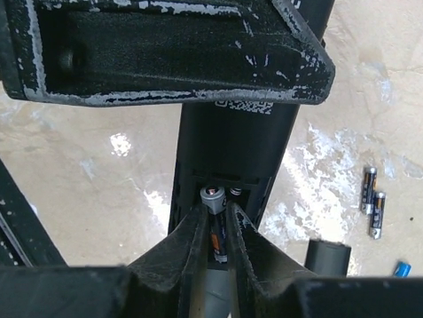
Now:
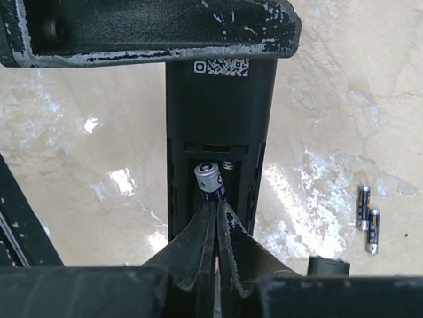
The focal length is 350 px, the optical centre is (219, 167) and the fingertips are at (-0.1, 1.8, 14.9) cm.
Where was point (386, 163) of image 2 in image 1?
[395, 143]
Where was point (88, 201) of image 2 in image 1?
[77, 179]
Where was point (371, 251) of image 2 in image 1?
[374, 235]
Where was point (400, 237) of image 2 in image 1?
[405, 221]
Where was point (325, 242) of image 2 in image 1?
[327, 224]
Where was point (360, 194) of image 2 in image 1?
[366, 175]
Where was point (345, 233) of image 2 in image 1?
[348, 215]
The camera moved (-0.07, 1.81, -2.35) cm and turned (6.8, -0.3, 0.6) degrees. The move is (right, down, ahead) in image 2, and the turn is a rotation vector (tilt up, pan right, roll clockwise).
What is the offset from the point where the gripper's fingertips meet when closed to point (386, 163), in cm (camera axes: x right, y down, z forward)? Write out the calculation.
Match in image 1: (395, 143)
Lens distortion: small
Without the rotation = (395, 143) rotated by (-6.8, 0.3, -0.6) degrees = (397, 183)
Parallax in y = 183 - 163 = 20 px
Pixels from centre = 183 - 167 = 16 px
Depth = (focal length × move down - pixels from centre × move ahead) / parallax = (350 × 1.81 - 16 × (-2.35)) / 20 = (633.5 - (-37.6)) / 20 = 671.1 / 20 = 33.6 cm
Right of the camera = (x - centre x) × depth / focal length = (386 - 219) × 33.6 / 350 = 16.0 cm
Down from the camera = (y - centre y) × depth / focal length = (163 - 167) × 33.6 / 350 = -0.4 cm
From the fingertips = (right, down, depth) - fingertips = (16.0, -0.4, 33.6) - (-0.1, 1.8, 14.9) = (16.1, -2.2, 18.7) cm
Is that point where the fingertips would close? no
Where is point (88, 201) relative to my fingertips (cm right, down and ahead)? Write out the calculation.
Match in image 1: (77, 179)
Lens distortion: small
Without the rotation = (77, 179) rotated by (-6.8, 0.3, -0.6) degrees = (78, 222)
Parallax in y = 222 - 201 = 21 px
Pixels from centre = 222 - 167 = 55 px
Depth = (focal length × move down - pixels from centre × move ahead) / parallax = (350 × 1.81 - 55 × (-2.35)) / 21 = (633.5 - (-129.25)) / 21 = 762.75 / 21 = 36.3 cm
Right of the camera = (x - centre x) × depth / focal length = (88 - 219) × 36.3 / 350 = -13.6 cm
Down from the camera = (y - centre y) × depth / focal length = (201 - 167) × 36.3 / 350 = 3.5 cm
From the fingertips = (right, down, depth) - fingertips = (-13.6, 3.5, 36.3) - (-0.1, 1.8, 14.9) = (-13.5, 1.7, 21.4) cm
Is that point where the fingertips would close? no
